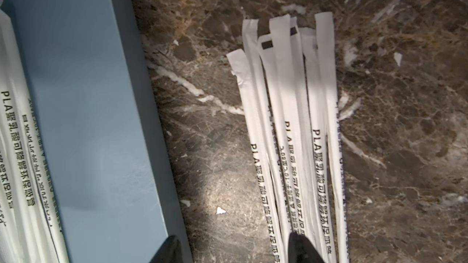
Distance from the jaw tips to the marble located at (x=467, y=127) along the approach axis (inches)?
3.1 inches

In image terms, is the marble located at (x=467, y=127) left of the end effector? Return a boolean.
false

